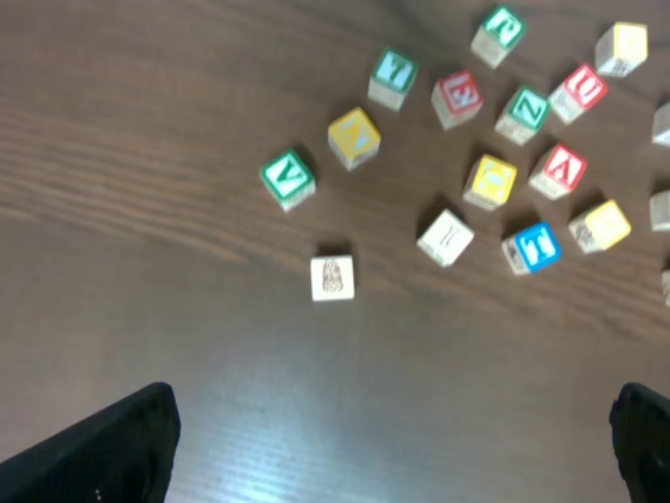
Say someone nudges the yellow block at (606, 221) straight away from the middle of the picture. Would it slide right or left?
=> right
If a scanner swept across the photo starting from its right edge, which would it reach first, the yellow cube at (355, 139) or the yellow-topped cube at (621, 48)?
=> the yellow-topped cube
Of two statements, 'the yellow block at (606, 221) is left of the centre' and 'the yellow block at (606, 221) is right of the centre', which is true, the second or the first?
=> the second
Does nudging the yellow-topped cube at (621, 48) on its right side, as the camera sees it, move it closer or farther, relative to the yellow cube at (355, 139)?
=> closer
